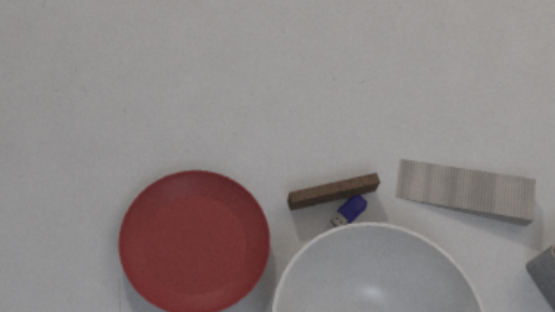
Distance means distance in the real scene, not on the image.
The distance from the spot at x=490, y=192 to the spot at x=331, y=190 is 6.1 inches.
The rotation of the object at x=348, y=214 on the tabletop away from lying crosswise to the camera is 44 degrees.
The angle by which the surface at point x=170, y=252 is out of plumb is 90 degrees.
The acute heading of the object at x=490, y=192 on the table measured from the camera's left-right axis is 12 degrees.
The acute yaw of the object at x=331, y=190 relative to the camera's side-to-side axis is 16 degrees.
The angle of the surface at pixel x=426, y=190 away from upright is 82 degrees.
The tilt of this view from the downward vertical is 26 degrees.
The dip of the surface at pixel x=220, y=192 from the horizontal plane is 29 degrees.
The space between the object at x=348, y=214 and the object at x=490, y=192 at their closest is 1.2 inches.
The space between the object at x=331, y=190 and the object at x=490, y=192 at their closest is 0.7 inches.
